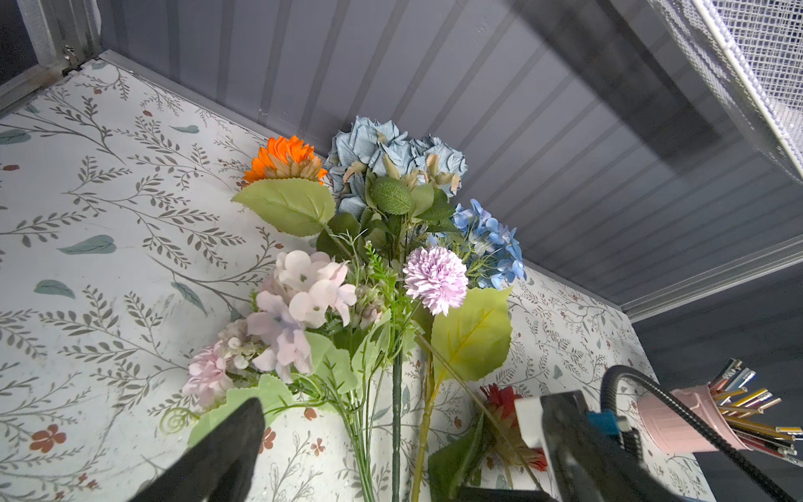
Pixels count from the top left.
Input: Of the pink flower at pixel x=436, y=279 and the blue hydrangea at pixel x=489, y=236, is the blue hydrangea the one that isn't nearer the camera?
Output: yes
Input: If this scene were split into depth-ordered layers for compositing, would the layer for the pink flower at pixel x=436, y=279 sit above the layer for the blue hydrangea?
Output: yes
